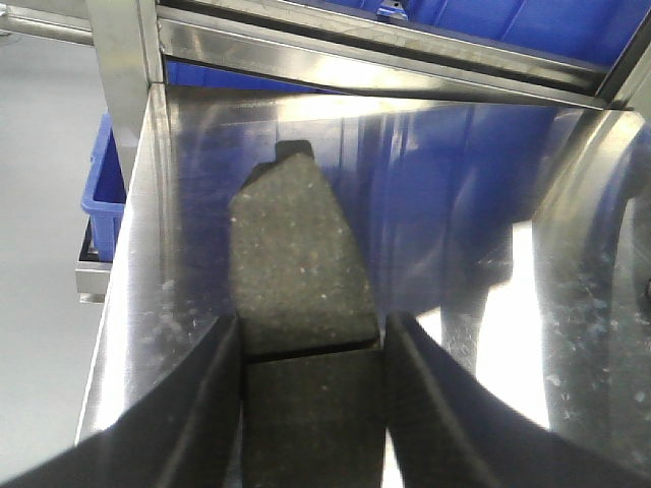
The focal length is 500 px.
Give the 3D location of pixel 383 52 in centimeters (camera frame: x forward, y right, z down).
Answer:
(61.8, 8.5, -20.9)

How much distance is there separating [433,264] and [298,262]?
330mm

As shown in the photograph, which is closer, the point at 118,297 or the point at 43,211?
the point at 118,297

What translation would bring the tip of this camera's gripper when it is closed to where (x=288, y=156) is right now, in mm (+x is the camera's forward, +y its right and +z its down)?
(40, -9, -51)

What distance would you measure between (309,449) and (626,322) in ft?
1.33

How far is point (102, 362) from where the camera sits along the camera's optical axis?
33.7 cm

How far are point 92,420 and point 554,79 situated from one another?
662mm

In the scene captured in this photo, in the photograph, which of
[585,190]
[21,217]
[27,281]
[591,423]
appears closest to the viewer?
[591,423]

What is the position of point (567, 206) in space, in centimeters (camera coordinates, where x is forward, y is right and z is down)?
(51.5, 25.7, -1.6)

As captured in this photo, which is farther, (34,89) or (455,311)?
(34,89)

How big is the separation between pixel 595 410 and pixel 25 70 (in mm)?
1709

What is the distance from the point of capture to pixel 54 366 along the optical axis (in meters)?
1.02

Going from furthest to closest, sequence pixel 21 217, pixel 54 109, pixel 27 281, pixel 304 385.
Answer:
1. pixel 54 109
2. pixel 21 217
3. pixel 27 281
4. pixel 304 385

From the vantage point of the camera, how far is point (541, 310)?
0.42 meters

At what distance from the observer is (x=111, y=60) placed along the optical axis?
53.4cm

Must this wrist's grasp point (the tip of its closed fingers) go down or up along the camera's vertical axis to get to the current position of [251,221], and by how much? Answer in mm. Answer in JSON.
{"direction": "up", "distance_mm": 30}

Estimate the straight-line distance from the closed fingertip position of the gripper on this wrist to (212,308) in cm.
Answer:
27.0

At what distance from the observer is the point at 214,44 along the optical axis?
0.55 meters

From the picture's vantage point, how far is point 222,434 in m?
0.09

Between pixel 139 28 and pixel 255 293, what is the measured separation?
0.48 metres

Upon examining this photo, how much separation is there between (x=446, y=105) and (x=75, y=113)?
1.21 metres

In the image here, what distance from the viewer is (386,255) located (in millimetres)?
436

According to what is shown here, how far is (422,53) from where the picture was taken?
627 millimetres

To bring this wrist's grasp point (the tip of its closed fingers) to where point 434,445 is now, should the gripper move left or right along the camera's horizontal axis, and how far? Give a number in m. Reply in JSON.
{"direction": "right", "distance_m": 0.018}

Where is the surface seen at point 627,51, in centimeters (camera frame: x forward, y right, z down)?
(62.9, 38.9, -21.3)

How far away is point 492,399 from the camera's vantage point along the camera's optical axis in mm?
80

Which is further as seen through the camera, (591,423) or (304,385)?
(591,423)
